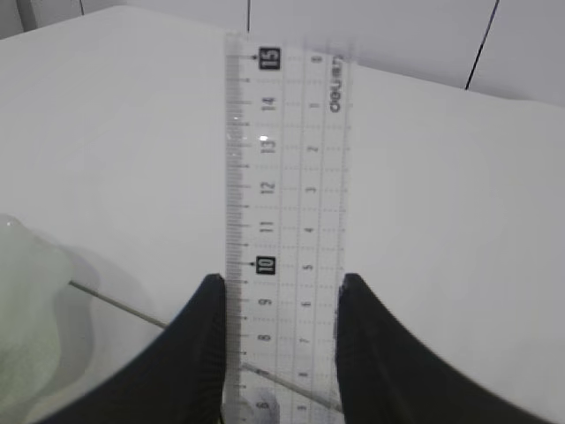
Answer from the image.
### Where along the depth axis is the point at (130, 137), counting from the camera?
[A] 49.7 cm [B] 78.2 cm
A

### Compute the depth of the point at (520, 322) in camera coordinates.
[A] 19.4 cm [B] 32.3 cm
B

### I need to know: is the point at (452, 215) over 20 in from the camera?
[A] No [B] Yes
A

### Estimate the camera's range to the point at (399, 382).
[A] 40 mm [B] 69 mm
B

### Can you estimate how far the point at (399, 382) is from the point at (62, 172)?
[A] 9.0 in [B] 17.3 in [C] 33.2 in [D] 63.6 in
B

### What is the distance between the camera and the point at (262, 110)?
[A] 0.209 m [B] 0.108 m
B

